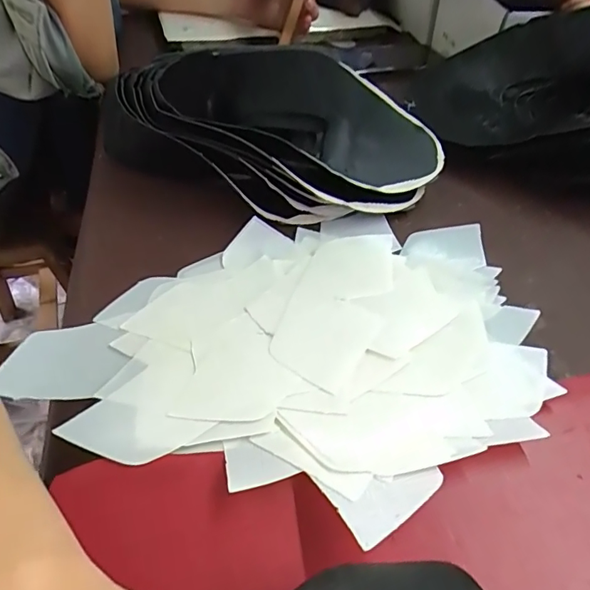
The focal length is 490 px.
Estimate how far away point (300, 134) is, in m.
0.366
